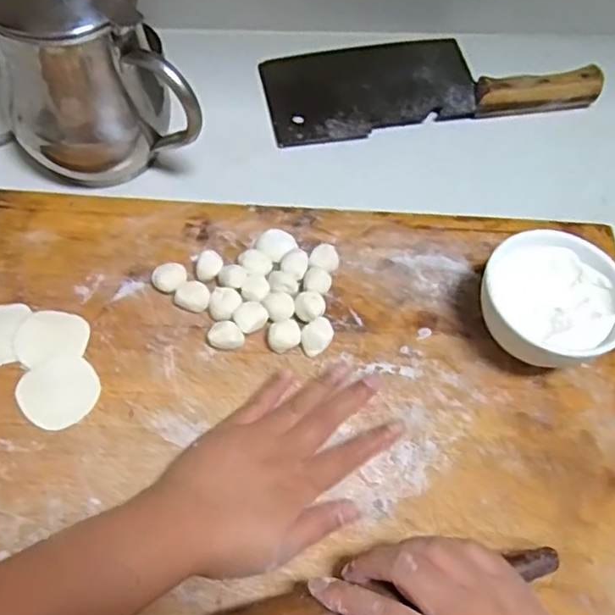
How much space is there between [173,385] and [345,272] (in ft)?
0.502

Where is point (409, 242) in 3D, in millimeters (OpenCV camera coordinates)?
(80, -49, 496)

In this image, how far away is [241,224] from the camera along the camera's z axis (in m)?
0.496

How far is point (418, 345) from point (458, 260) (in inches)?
3.33

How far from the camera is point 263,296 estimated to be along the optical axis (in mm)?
447

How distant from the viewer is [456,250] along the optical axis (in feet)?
1.625

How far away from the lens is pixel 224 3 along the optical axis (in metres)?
0.626

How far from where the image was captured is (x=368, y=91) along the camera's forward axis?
24.07 inches

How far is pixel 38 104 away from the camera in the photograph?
0.472 metres

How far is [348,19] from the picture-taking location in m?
0.649

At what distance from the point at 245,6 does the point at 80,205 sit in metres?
0.270

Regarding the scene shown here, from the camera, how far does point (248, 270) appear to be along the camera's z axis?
1.489ft

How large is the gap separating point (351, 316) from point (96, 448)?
7.71 inches

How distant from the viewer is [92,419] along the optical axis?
40.3cm

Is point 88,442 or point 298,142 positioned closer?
point 88,442

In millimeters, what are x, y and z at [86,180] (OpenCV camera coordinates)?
(-176, -99, 521)

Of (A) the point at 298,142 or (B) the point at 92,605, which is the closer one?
(B) the point at 92,605

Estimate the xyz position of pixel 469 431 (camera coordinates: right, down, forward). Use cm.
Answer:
(11.0, 8.4, 41.7)

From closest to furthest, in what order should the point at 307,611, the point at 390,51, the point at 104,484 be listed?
the point at 307,611
the point at 104,484
the point at 390,51

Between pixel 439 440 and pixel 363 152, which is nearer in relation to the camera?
pixel 439 440

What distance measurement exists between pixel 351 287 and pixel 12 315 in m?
0.238

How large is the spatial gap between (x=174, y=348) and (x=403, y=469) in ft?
0.578

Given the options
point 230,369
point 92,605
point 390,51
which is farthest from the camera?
point 390,51
